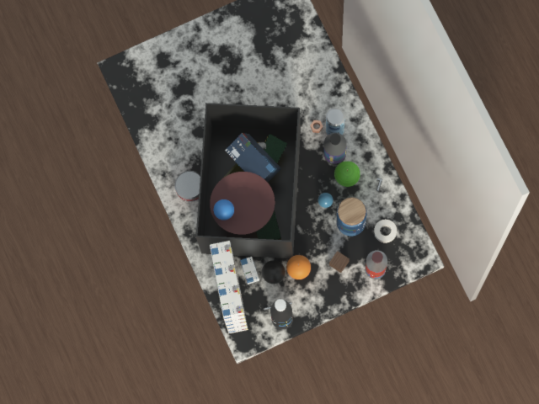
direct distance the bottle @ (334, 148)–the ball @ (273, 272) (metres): 0.39
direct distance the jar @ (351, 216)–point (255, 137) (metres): 0.40
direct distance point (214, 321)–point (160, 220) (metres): 0.40
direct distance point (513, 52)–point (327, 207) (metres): 1.38
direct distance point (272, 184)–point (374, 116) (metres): 1.08
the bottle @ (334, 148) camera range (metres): 4.65
